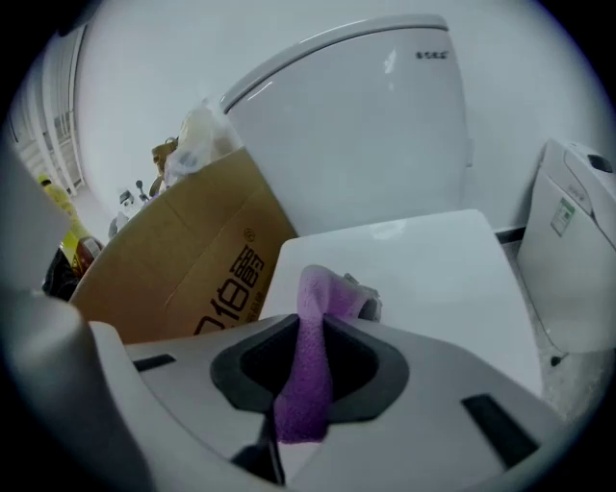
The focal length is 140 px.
Input: The surface at <446, 248> nearer to the lens than the surface at <185, 224>?
Output: yes
Input: From where this photo was taken, how far away is the surface at <309, 247> (cm)? Just the number.
Output: 25.1
Input: Looking at this photo, what's the depth of the surface at <318, 176> (cm)? Just the number.
Output: 22.4
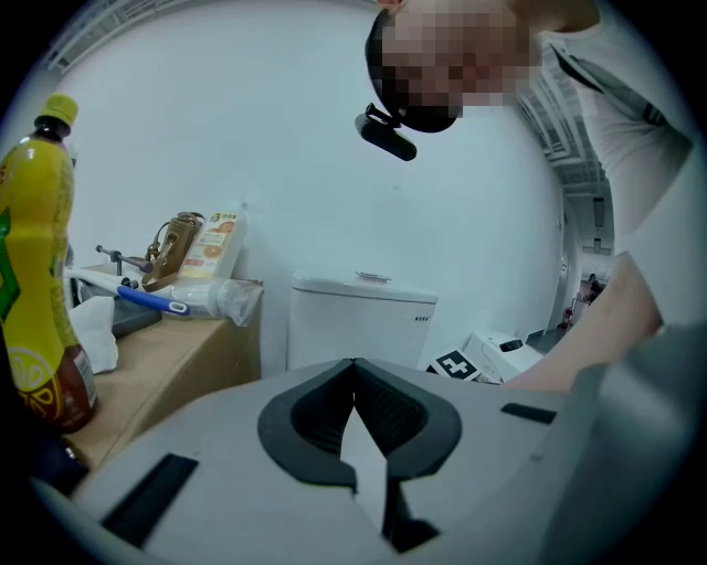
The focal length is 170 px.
Input: The surface at <382, 288> nearer to the lens than the surface at <426, 173>?
Output: yes
Input: From where this photo was taken, how far away is the surface at <486, 224> (cm)? Just the number.
Output: 67.1
Input: Looking at this photo, what's the depth of the surface at <338, 182> (cm)? Just the number.
Output: 48.0
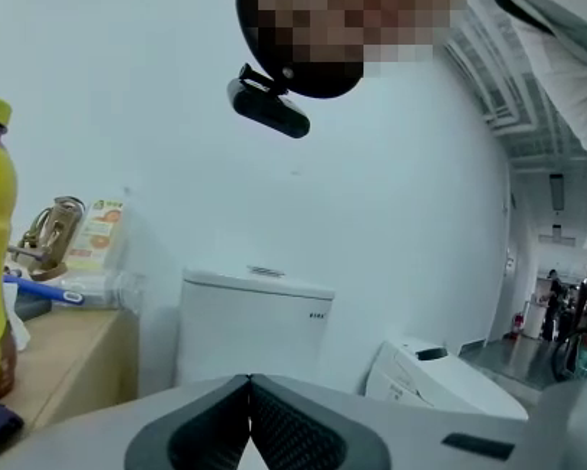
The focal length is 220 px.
Input: The surface at <284, 182> nearer to the lens than the surface at <181, 198>?
Output: no
Input: From where this photo was taken, how far away is the surface at <231, 142> (cm)? Just the number.
Output: 61.4
Input: Looking at this photo, what's the depth of the surface at <106, 104> (cm)? Just the number.
Output: 44.7
